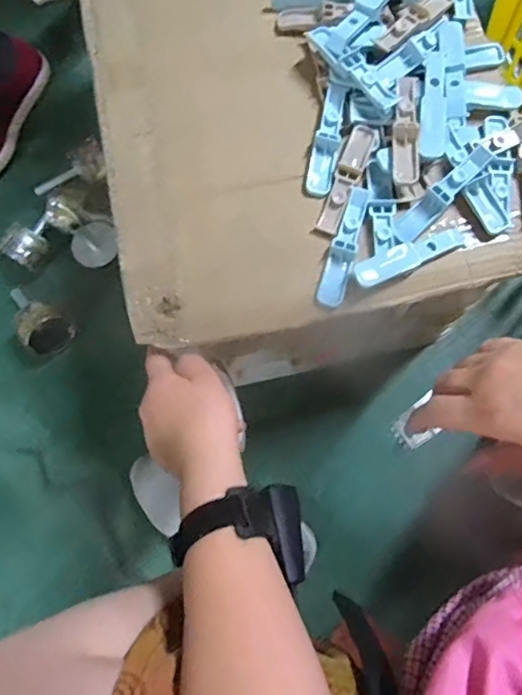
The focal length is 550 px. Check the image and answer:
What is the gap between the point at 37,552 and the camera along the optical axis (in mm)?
764

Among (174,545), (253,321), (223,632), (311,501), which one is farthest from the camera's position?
(311,501)

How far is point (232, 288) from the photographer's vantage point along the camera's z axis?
451 millimetres

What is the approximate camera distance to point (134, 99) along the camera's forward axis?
1.594 feet

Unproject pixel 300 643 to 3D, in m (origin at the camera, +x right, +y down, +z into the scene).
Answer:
(0.025, 0.172, 0.342)

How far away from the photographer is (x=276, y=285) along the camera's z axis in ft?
1.476

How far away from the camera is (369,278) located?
40.9 cm

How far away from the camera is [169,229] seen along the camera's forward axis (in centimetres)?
46.0

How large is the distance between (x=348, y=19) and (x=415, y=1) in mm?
68

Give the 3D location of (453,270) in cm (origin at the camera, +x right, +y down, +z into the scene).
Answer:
(15.9, -6.4, 43.6)

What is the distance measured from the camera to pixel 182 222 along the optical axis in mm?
462

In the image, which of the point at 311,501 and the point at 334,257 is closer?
the point at 334,257

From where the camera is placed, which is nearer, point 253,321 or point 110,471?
point 253,321

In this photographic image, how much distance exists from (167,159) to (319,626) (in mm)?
541

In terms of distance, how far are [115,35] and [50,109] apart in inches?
15.89

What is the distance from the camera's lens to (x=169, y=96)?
488 millimetres

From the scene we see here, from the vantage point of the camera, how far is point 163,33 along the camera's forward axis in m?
0.502

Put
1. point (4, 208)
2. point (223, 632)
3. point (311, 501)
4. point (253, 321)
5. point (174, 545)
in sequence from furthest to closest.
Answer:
1. point (4, 208)
2. point (311, 501)
3. point (253, 321)
4. point (174, 545)
5. point (223, 632)

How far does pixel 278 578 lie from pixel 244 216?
277 millimetres

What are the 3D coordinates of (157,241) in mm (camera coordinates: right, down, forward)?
(-83, -88, 457)

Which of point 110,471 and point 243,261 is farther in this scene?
point 110,471

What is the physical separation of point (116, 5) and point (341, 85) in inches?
9.11

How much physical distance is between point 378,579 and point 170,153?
0.554 m
